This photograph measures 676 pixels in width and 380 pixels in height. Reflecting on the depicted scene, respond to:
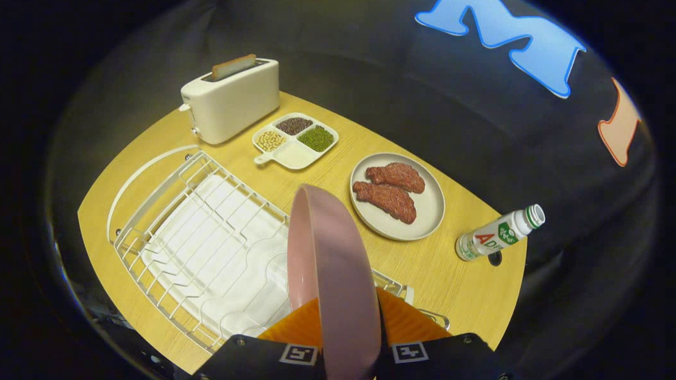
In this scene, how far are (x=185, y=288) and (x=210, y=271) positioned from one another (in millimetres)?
64

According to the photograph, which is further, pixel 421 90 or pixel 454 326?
pixel 421 90

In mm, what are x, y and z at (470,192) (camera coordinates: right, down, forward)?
(329, -1, 449)

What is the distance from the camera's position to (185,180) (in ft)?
1.13

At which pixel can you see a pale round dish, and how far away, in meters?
[426, 217], 0.374 meters

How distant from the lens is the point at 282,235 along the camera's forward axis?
0.32m

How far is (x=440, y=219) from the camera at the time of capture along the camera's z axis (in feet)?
1.17

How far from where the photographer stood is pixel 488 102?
1.051ft

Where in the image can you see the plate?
(330, 270)

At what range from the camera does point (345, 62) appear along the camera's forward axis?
43.2 cm

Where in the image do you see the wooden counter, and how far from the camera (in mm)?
(489, 291), 297 mm

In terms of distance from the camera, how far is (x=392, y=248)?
33.4cm

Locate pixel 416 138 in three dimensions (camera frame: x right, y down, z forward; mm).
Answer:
(193, -152, 488)

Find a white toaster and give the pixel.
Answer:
(231, 102)

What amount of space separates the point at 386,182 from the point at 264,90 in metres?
0.36

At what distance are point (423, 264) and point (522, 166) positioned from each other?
0.37 m

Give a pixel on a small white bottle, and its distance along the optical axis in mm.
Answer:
(499, 234), 249 mm

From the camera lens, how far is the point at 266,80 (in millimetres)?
387

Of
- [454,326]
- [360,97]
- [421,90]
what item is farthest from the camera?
[360,97]

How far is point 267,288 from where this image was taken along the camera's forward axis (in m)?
0.26

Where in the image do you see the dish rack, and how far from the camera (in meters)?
[196,245], 0.282 meters

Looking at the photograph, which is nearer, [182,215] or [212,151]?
[182,215]

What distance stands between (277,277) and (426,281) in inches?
9.75
